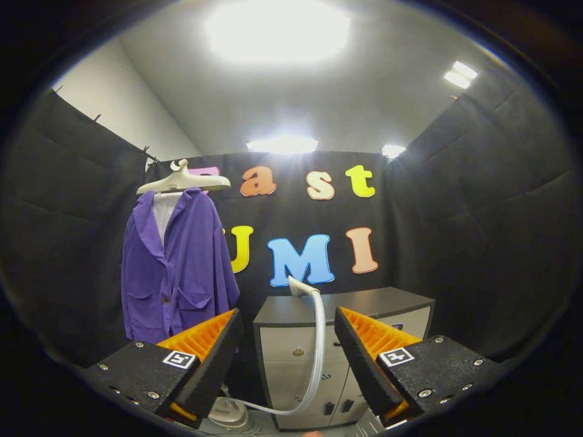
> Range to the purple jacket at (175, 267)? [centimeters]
46 centimeters
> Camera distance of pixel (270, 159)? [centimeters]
133 centimeters
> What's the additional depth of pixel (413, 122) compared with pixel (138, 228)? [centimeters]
195 centimeters
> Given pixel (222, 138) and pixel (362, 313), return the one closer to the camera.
pixel (362, 313)
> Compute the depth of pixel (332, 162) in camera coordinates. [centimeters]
130 centimeters
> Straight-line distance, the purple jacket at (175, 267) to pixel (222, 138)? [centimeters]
335 centimeters
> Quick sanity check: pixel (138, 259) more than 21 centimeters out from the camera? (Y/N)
Y
